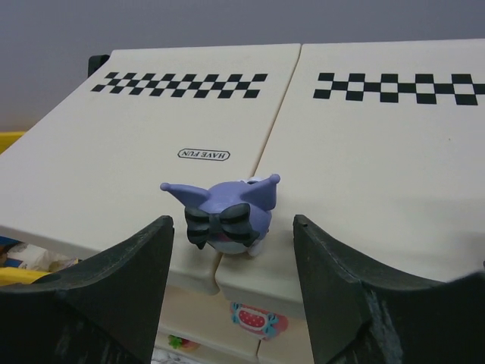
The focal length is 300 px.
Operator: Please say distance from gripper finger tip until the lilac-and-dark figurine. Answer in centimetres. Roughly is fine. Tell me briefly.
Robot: Estimated at 3 centimeters.
